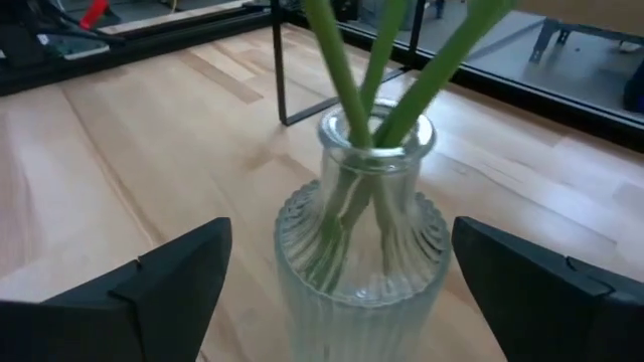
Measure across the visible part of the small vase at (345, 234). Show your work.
Physical span ~ 5.6 cm
Edges: (275, 234), (448, 234)
Span in the image = 448 - 275 = 173 px
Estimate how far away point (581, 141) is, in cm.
29.4
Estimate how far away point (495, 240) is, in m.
0.08
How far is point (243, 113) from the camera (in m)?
0.33
